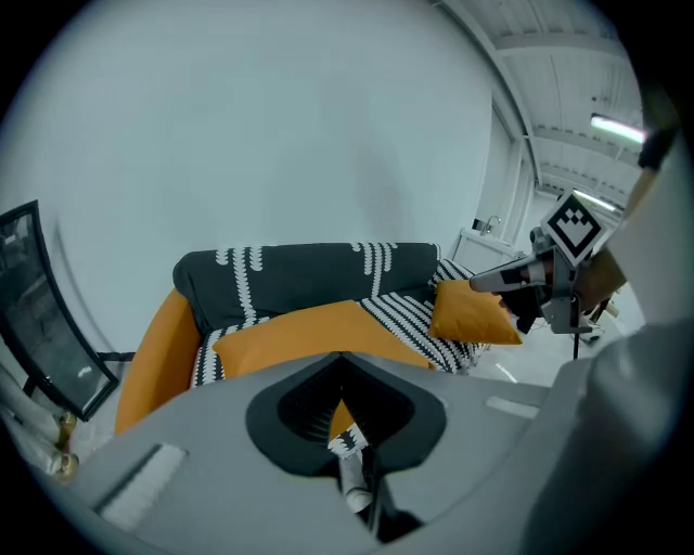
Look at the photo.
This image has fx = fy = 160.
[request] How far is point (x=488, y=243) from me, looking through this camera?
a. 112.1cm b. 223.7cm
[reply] a
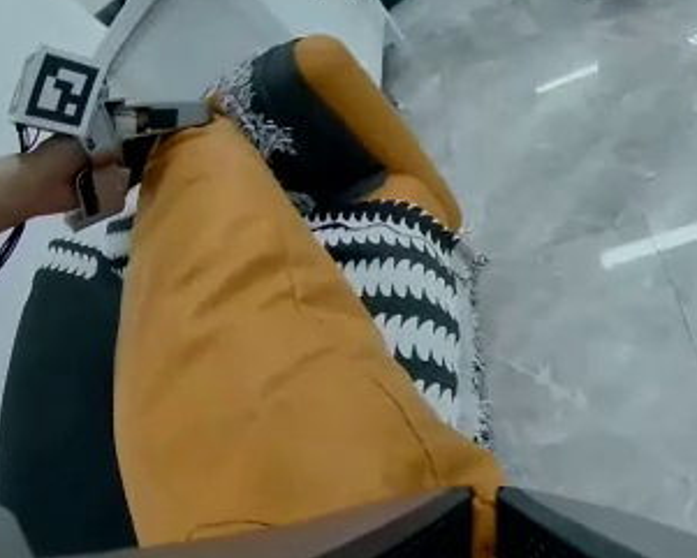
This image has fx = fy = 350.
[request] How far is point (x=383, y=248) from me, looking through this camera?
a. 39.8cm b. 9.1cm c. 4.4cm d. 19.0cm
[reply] a
